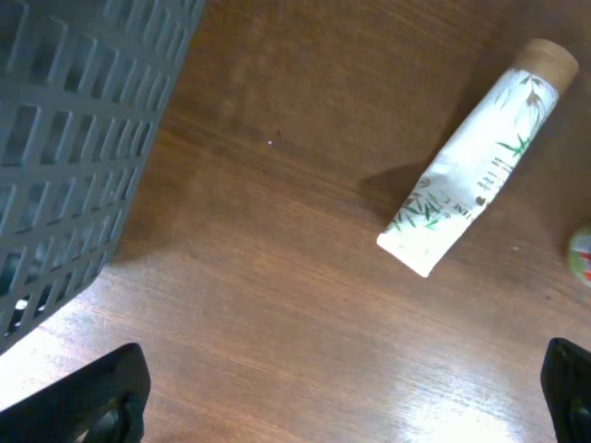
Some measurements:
1. Describe the move, relative to the hand, that would put the fingertips at the grey basket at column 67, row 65. No need to be exact. Reply in plain English.
To land the fingertips on the grey basket, translate the gripper 13 centimeters left, 6 centimeters up and 12 centimeters forward.
2. Along the approach direction, how far is the tube past the fingertips? No need to be exact. Reply in plain English.
To be level with the tube, the gripper must still advance 25 centimeters.
3. can u tell if the tube is left or right of gripper
Reply in plain English.
To line up with the tube, the gripper must shift right.
